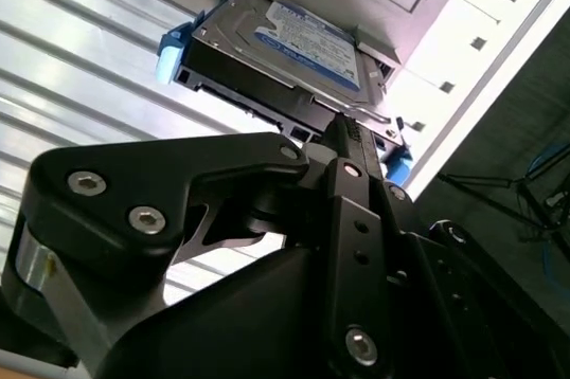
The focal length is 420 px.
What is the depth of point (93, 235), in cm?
6.9
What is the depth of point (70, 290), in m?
0.071
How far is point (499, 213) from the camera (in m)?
1.395
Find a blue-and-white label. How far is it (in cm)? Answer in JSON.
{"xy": [301, 35], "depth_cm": 23.3}
